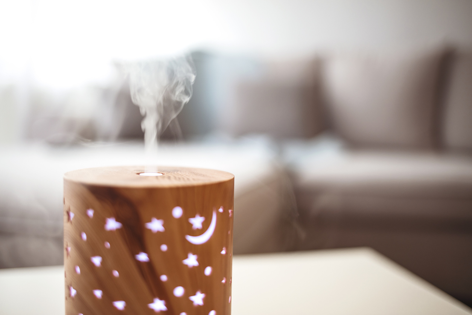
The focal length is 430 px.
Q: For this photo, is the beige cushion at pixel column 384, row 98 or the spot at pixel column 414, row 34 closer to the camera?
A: the beige cushion at pixel column 384, row 98
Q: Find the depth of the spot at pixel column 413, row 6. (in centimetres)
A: approximately 245.0 centimetres
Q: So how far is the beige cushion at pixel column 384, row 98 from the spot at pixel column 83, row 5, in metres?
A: approximately 1.717 metres
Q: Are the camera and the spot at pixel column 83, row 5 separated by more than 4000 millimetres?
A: nope
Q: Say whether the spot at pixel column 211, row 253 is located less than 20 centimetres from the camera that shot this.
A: nope
